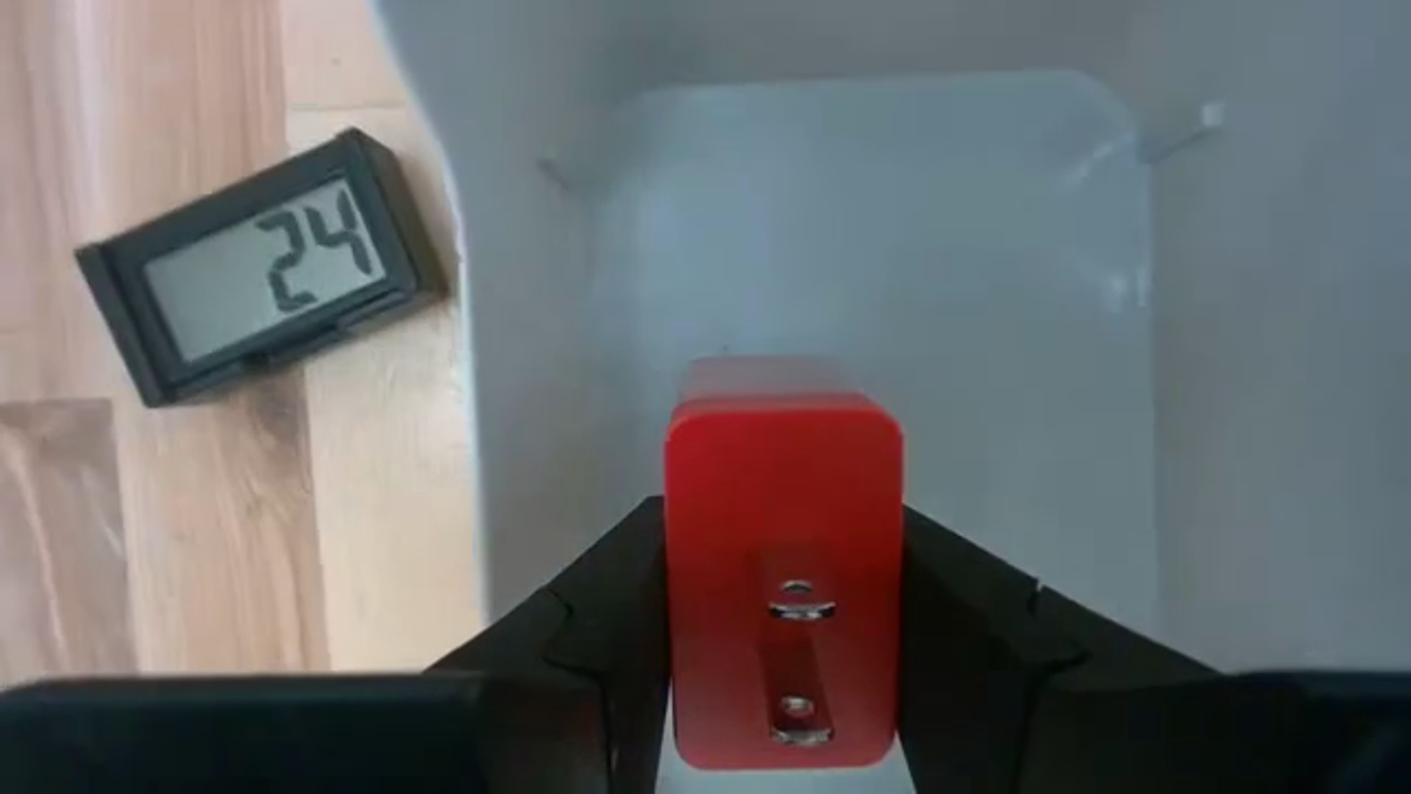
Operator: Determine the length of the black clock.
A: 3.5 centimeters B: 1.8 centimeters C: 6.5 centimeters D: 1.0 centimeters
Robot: C: 6.5 centimeters
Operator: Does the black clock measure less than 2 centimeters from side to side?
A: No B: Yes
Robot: A: No
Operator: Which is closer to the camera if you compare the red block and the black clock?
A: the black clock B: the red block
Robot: B: the red block
